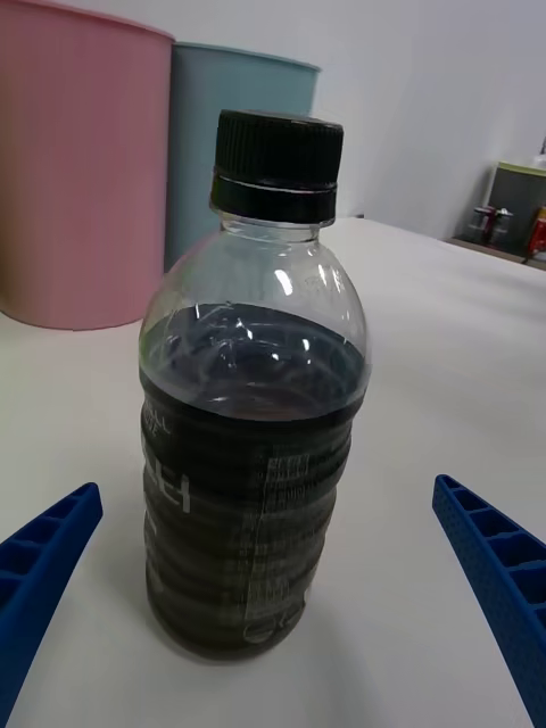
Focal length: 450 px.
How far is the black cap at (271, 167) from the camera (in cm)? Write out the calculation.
Physical size ≈ 2.9 cm
Edges: (215, 161), (336, 174)
Size in pixels = √((336 − 215)² + (174 − 161)²) = 122 px
Depth = focal length × physical size ÷ size in pixels = 450 × 2.9 ÷ 122 = 10.7 cm
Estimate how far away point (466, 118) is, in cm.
116.0
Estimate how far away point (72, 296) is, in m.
0.364
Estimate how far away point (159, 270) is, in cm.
42.0
